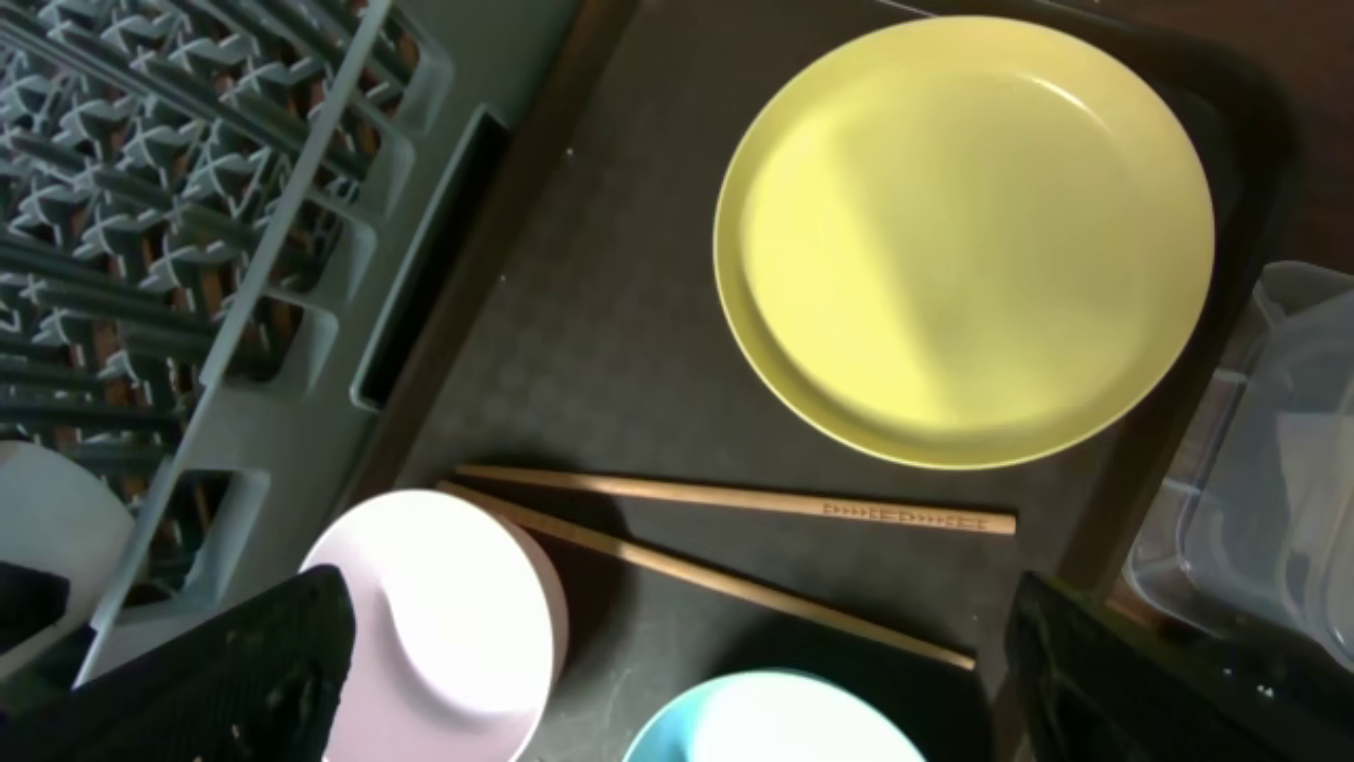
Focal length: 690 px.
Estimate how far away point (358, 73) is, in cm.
25.3
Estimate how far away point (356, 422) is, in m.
0.316
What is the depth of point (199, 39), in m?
0.381
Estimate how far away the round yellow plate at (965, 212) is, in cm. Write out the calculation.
Physical span ≈ 18.8 cm
Edge pixels: (716, 242), (1213, 242)
Apparent span = 1213 − 716 = 497 px
Depth = focal length × physical span ÷ apparent span = 690 × 18.8 ÷ 497 = 26.1 cm
